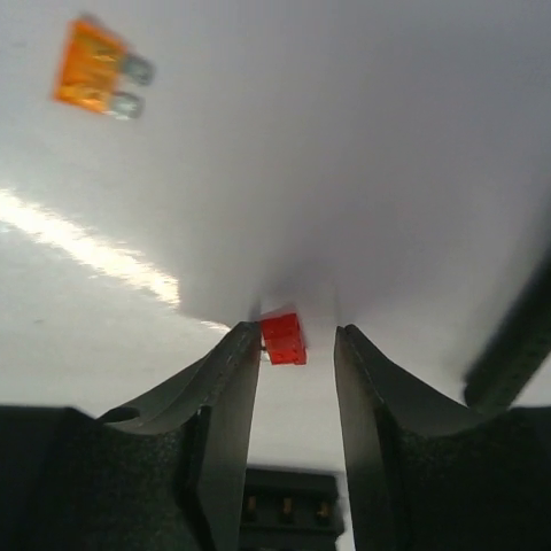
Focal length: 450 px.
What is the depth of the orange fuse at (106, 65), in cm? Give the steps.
Real size ≈ 1.9 cm
Opposite edges: (92, 112), (116, 35)
Apparent size = sqrt((116 - 92)^2 + (112 - 35)^2) = 81 px
Distance from the camera = focal length * real size / apparent size = 450 * 1.9 / 81 = 10.6 cm
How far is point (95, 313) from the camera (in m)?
0.142
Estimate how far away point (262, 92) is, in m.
0.118
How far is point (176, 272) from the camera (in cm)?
13.9
